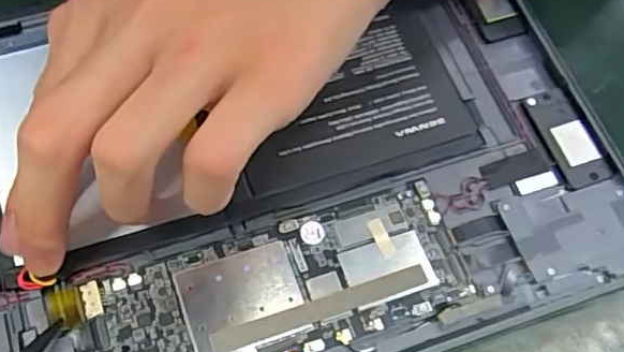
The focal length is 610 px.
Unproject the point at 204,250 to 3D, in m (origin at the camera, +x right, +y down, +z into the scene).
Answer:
(-0.037, 0.026, 0.206)

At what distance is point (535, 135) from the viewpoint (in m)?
0.239

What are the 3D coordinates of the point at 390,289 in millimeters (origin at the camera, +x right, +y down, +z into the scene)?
(26, 38, 206)

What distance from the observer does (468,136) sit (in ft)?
0.774

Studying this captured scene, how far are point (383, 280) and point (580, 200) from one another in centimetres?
8.0

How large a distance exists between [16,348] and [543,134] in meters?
0.200

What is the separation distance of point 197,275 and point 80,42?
8.1cm

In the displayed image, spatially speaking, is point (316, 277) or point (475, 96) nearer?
point (316, 277)

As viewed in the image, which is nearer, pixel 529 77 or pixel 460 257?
pixel 460 257

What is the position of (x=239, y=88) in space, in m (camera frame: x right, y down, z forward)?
(-0.020, -0.024, 0.170)

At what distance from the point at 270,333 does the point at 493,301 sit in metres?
0.075

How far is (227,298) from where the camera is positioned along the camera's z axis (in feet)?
0.648

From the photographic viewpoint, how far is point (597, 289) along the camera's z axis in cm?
21.2

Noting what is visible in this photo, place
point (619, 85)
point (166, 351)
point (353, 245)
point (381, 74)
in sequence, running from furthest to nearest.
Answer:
point (619, 85) > point (381, 74) > point (353, 245) > point (166, 351)

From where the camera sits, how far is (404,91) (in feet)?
0.786

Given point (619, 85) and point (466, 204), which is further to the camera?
point (619, 85)

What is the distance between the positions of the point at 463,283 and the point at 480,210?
1.13 inches

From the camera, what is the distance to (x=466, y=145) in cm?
23.5

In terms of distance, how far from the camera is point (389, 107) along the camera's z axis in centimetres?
23.6

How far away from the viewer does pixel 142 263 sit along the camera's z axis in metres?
0.201

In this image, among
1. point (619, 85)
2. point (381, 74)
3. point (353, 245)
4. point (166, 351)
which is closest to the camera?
point (166, 351)

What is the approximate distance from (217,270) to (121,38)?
3.17 inches

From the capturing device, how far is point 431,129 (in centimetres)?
23.5
